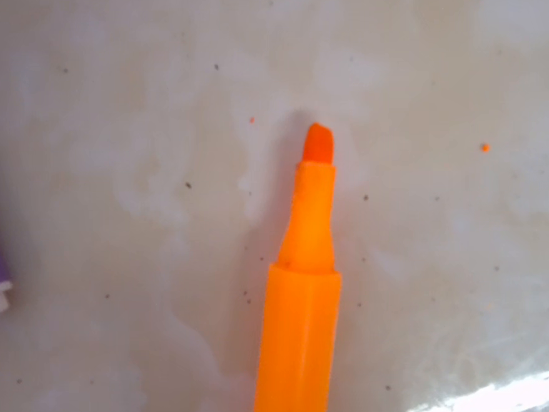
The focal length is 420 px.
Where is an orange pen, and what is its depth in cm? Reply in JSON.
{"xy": [303, 277], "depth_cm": 8.0}
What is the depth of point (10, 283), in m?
0.09
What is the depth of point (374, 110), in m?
0.09
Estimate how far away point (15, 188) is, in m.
0.09
